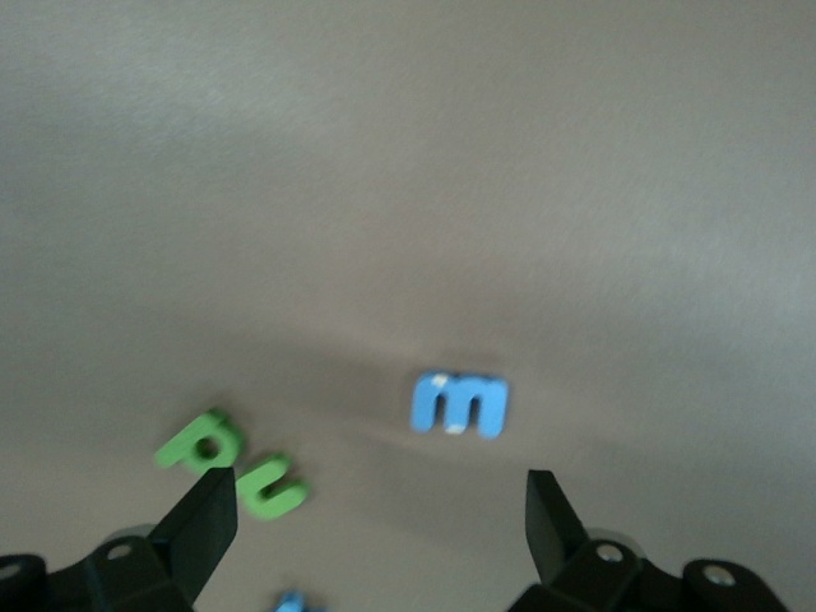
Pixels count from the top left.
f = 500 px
To fix the centring error on the green r-like letter at (211, 443), should the camera be rotated right or left?
[A] left
[B] right
A
Would turning the camera right swing it toward or away from the green r-like letter at (211, 443)?
[A] toward
[B] away from
B
